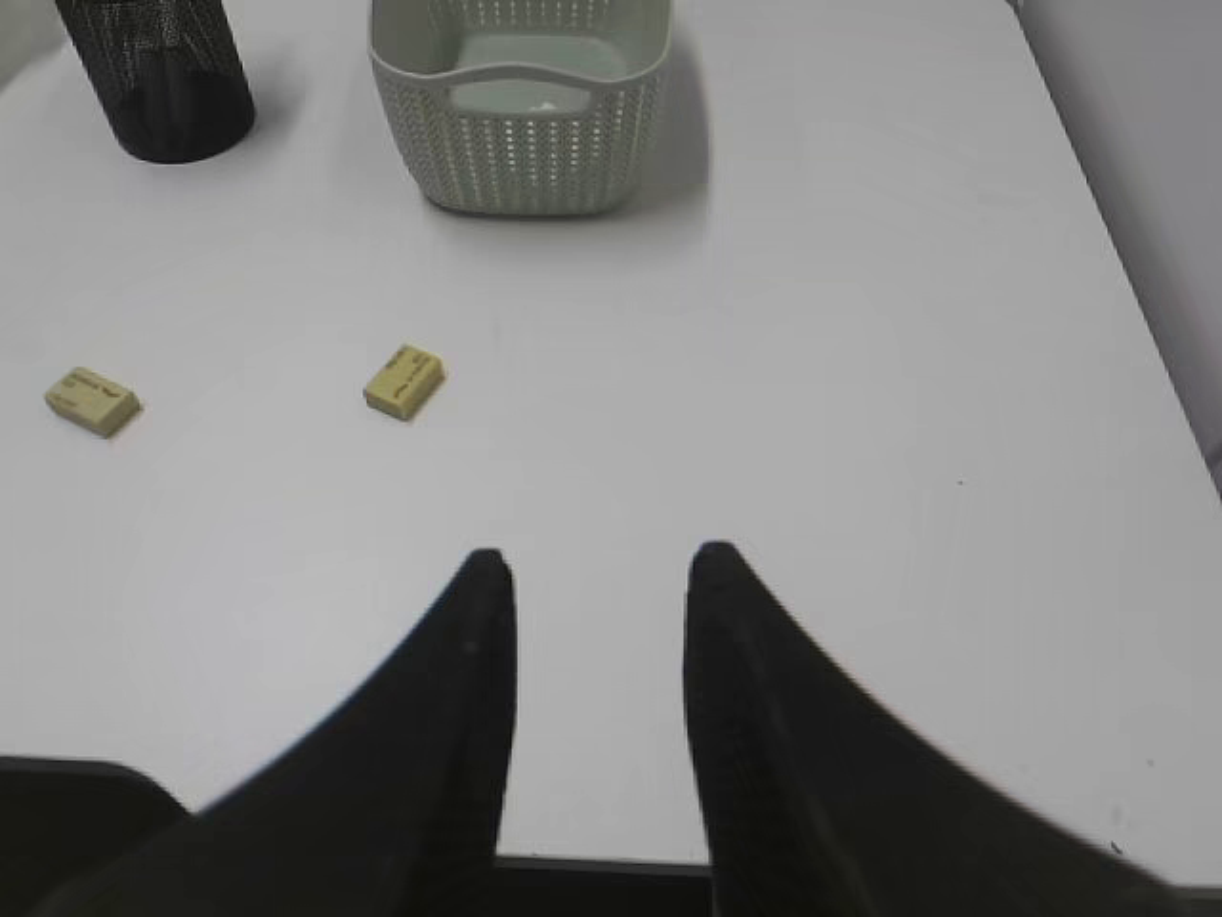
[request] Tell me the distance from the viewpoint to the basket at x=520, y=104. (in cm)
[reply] 46.8
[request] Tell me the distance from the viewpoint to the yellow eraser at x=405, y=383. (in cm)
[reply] 41.3
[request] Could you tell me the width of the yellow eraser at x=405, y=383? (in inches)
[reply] 0.9
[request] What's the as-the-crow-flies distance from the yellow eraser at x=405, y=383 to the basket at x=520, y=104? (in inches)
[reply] 6.2
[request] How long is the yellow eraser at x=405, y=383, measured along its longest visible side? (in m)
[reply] 0.033
